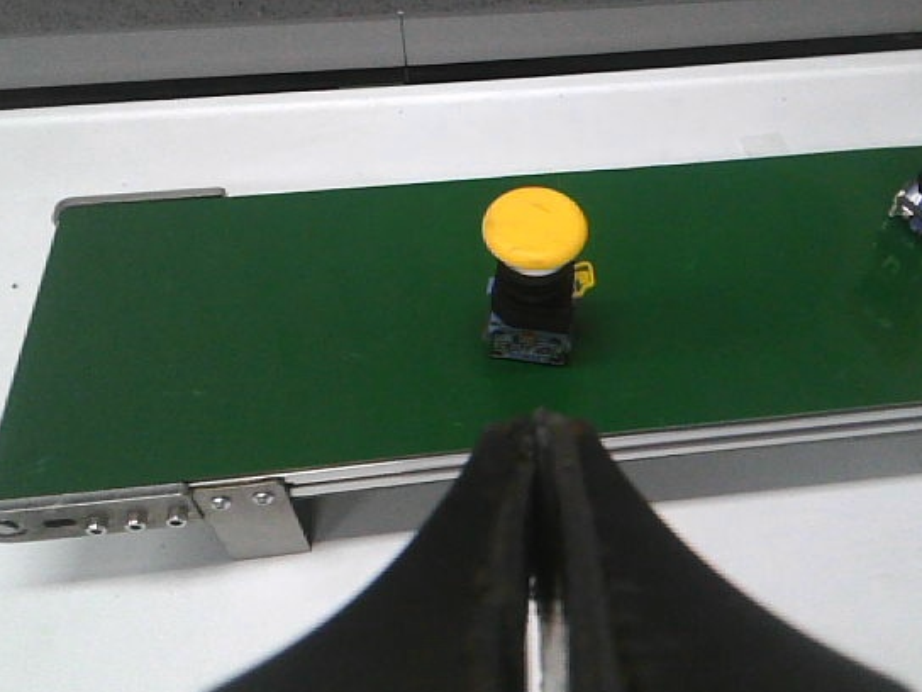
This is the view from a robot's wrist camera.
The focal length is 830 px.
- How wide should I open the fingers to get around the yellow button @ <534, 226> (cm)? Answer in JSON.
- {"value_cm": 3.7}
